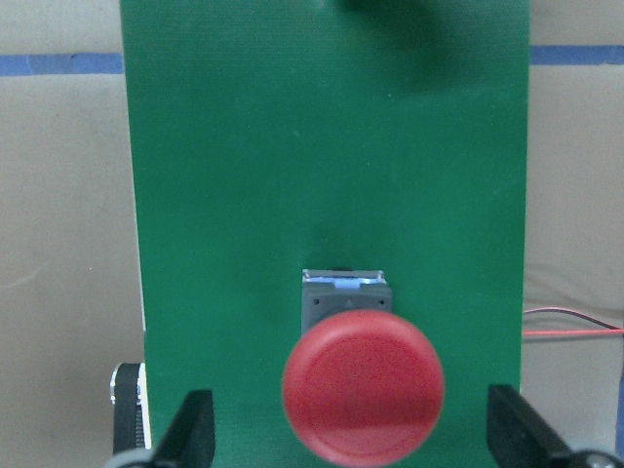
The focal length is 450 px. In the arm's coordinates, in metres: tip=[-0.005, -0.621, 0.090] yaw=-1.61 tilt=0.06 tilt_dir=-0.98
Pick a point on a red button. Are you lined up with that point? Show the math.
Red button: pixel (363, 389)
Where the gripper would land: (347, 397)
Error right in the image: about 0.003 m
Error up in the image: about 0.012 m
Image right, in the arm's axes = (cos(yaw), sin(yaw)) = (cos(-1.61), sin(-1.61)) = (-0.039, -0.999)
Image up, in the arm's axes = (-sin(yaw), cos(yaw)) = (0.999, -0.039)
Move = error right * image right + error up * image up = 0.003 * (-0.039, -0.999) + 0.012 * (0.999, -0.039) = (0.012, -0.003) m
New position = tip + move = (-0.005, -0.621) + (0.012, -0.003) = (0.007, -0.624) m
Distance to move = sqrt(0.012^2 + (-0.003)^2) = 0.012 m
Lined up (within 0.02 m)? 0.012 < 0.02, so yes
